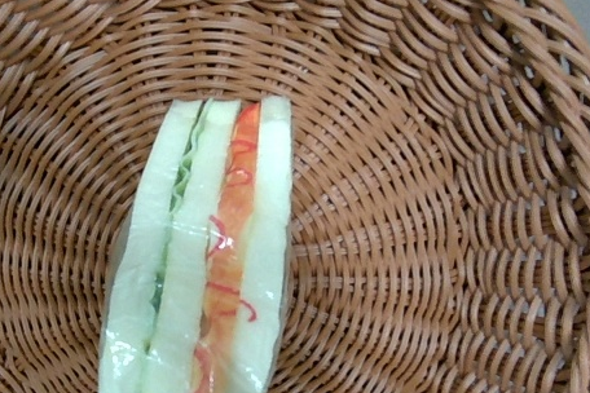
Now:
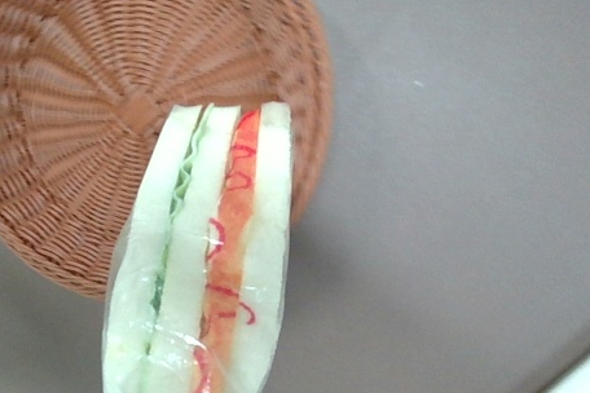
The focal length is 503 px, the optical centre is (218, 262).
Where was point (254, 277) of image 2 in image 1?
moved
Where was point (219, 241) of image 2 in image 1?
moved
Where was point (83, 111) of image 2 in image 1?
[103, 233]
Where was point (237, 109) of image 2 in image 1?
moved
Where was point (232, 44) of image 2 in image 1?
[412, 214]
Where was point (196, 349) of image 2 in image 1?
moved
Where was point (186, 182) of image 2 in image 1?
moved
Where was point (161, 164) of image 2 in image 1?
moved
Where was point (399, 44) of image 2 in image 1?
out of view
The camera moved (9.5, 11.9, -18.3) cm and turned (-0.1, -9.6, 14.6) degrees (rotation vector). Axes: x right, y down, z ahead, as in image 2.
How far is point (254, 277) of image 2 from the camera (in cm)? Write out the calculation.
In image 1: it moved, so can't triangulate
Depth by eye ≈ 14.7 cm
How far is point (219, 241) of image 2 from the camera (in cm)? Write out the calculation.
In image 1: it moved, so can't triangulate
Depth by eye ≈ 15.1 cm
